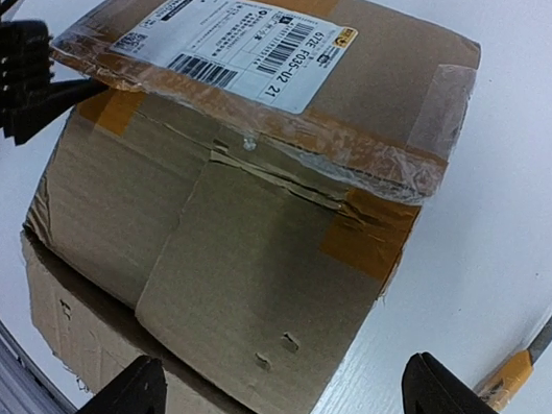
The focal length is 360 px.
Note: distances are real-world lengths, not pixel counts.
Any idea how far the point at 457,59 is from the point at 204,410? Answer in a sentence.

My estimate is 9.4 inches.

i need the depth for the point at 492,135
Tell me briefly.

9.2 inches or so.

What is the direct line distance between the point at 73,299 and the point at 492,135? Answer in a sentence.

My estimate is 12.7 inches.

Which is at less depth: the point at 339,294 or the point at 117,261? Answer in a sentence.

It looks like the point at 339,294 is nearer.

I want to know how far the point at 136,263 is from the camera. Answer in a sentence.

That's 8.2 inches.

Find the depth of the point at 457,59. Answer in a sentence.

That's 6.5 inches.

